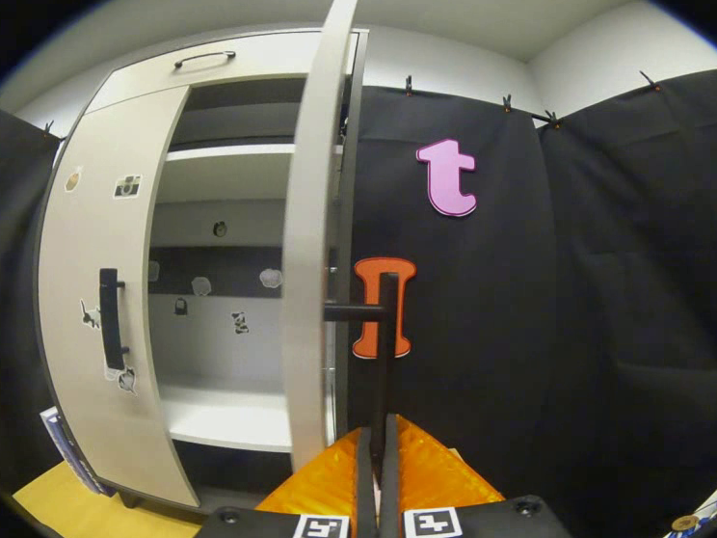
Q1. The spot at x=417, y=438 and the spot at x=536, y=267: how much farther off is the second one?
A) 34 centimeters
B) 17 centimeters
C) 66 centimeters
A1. C

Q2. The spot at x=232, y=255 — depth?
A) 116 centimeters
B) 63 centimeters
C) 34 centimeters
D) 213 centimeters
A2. B

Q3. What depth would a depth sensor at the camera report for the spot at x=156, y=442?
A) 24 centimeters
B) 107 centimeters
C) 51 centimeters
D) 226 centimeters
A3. A

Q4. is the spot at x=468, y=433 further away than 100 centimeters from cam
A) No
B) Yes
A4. A

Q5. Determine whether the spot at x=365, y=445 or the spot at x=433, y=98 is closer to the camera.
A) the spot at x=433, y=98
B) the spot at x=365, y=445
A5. B

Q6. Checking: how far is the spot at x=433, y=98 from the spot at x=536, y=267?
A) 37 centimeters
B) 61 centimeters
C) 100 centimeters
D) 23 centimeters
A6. B

